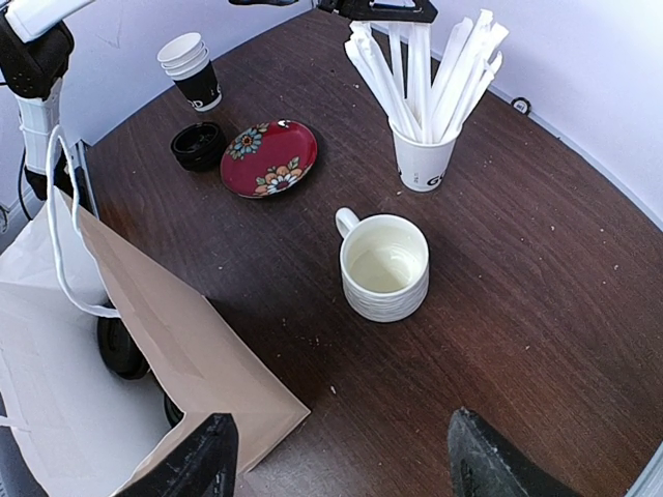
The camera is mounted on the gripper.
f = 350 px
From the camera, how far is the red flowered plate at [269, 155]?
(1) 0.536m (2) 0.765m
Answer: (1)
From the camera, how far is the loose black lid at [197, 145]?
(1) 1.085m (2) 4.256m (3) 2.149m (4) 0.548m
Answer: (4)
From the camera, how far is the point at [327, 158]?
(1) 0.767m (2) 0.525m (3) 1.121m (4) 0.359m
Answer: (2)
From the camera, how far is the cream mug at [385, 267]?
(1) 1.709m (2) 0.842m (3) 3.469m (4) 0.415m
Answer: (4)
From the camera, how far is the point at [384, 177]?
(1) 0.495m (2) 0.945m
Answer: (1)
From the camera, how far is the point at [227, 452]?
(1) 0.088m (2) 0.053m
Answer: (1)
